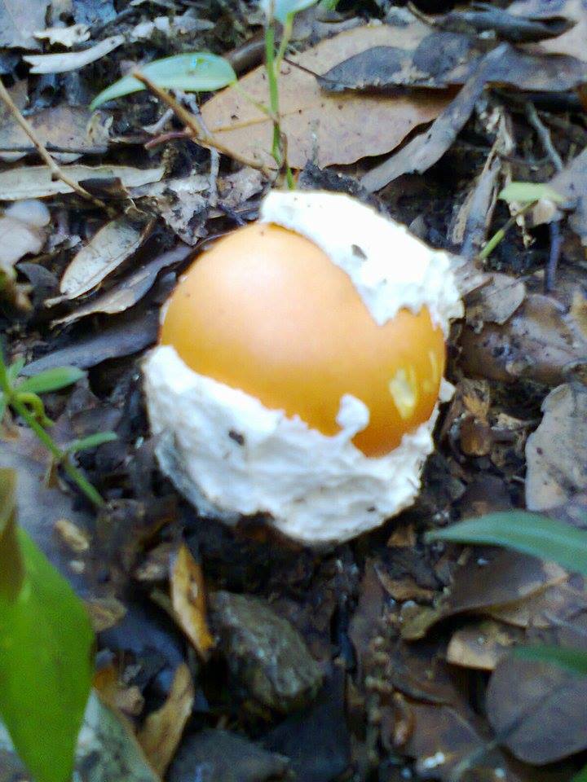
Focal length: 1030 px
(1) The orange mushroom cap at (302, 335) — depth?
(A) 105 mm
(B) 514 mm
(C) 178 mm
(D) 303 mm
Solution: C
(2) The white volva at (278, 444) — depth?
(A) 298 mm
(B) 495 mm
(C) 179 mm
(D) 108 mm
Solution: C
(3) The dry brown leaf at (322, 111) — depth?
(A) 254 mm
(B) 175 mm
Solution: A
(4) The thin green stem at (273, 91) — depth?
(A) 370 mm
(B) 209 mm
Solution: B
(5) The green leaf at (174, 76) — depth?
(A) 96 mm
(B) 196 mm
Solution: B
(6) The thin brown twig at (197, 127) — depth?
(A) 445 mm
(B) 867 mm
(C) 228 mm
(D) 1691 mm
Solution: C
